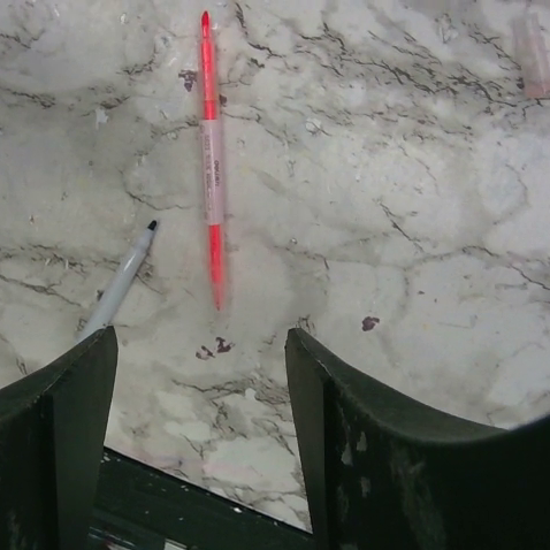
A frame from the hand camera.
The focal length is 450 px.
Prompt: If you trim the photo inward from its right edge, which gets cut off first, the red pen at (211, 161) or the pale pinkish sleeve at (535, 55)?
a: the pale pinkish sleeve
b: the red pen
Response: a

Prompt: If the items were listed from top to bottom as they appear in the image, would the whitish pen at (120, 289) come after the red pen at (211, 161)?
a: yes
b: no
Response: a

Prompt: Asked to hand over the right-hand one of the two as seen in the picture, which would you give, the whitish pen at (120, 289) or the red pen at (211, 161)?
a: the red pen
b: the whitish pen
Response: a

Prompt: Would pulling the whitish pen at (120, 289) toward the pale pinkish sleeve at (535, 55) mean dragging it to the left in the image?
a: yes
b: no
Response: b

